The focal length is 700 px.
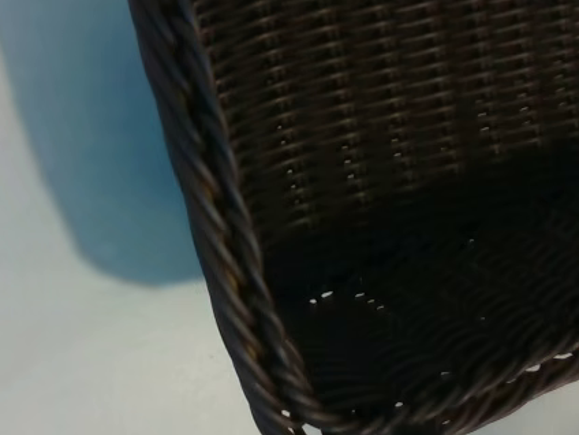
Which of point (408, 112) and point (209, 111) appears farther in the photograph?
point (408, 112)

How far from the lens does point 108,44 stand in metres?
0.189

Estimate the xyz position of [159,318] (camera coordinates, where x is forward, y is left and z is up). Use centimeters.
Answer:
(21.0, 3.9, -3.0)

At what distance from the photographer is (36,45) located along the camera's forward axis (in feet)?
0.594

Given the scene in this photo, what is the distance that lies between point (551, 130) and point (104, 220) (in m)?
0.146

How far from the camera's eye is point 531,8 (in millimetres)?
227

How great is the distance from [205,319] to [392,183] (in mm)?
71

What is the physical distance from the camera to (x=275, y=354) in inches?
6.18

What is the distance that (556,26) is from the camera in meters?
0.231

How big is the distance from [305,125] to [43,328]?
0.309ft

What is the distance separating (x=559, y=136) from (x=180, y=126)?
146mm

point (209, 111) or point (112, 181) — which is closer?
point (209, 111)

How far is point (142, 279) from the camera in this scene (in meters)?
0.206

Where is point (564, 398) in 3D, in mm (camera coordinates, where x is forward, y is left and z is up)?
(266, -102, -67)

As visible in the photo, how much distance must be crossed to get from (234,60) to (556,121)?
0.366 feet

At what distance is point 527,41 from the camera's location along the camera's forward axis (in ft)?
0.749

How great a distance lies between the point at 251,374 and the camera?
156 millimetres

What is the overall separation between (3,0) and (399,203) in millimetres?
125

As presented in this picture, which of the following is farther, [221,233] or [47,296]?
[47,296]

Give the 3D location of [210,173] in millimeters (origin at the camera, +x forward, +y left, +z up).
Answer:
(146, 16, 9)

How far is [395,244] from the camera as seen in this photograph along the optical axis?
0.730ft
